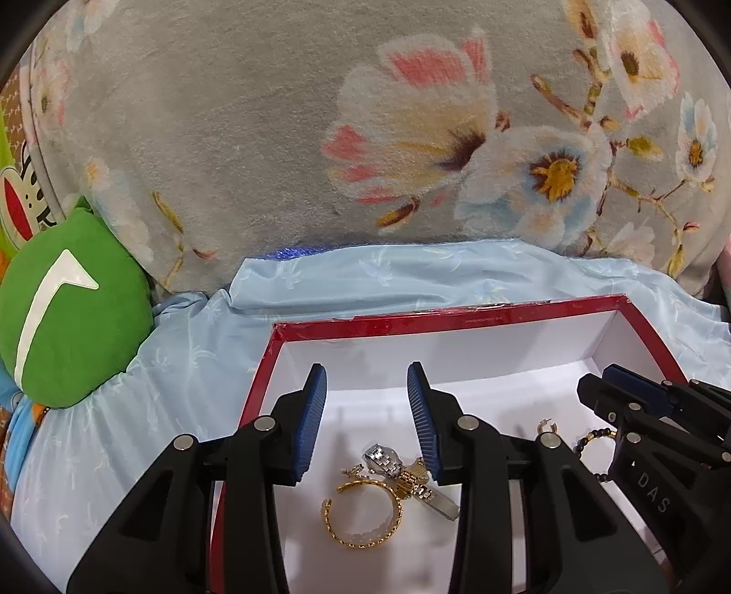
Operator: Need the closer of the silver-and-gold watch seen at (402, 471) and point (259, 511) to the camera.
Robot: point (259, 511)
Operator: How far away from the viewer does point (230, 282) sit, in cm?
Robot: 37 centimetres
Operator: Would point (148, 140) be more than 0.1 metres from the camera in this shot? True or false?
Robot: true
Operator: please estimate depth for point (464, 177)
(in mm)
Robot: 267 millimetres
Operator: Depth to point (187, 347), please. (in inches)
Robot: 11 inches
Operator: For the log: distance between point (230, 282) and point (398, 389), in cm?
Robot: 27 centimetres
